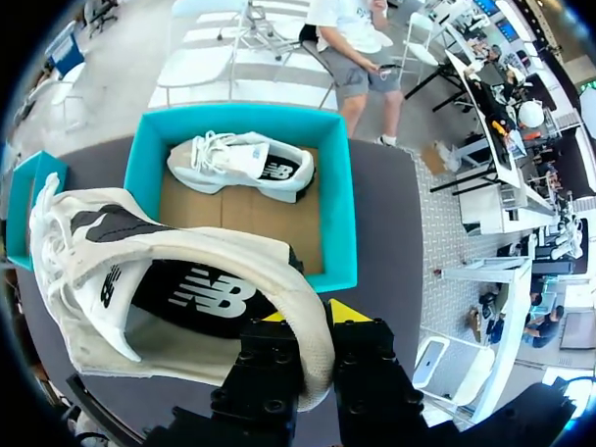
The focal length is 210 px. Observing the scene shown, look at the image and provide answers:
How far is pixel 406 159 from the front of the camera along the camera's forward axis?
0.537m

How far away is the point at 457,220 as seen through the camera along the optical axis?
63.49 inches

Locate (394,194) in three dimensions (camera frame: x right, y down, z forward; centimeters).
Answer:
(25.9, -7.9, 51.0)

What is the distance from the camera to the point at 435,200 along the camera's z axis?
5.085 ft

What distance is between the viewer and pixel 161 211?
366 millimetres

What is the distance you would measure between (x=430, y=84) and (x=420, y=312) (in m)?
2.810

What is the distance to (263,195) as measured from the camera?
0.422 m

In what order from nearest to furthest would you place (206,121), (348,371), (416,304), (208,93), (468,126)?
(348,371) < (206,121) < (416,304) < (208,93) < (468,126)

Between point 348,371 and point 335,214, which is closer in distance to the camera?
point 348,371

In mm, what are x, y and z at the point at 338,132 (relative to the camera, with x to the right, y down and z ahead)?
(71, -165, 343)

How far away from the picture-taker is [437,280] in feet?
4.809

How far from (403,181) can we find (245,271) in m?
0.564

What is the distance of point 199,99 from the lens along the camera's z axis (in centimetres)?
111.5

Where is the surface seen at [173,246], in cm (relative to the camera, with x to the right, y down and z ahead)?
(-5.4, 1.0, 7.7)

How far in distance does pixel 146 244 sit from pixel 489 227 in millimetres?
2176

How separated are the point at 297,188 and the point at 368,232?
0.219 m

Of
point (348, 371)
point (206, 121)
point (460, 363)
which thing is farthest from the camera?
point (460, 363)

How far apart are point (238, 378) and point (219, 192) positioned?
1.278 ft

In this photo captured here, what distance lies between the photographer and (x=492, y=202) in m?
1.216

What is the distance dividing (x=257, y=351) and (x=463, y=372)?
328.7cm

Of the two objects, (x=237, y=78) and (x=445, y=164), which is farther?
(x=445, y=164)

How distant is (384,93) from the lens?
0.996 m

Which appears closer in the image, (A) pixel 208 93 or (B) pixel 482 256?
(A) pixel 208 93
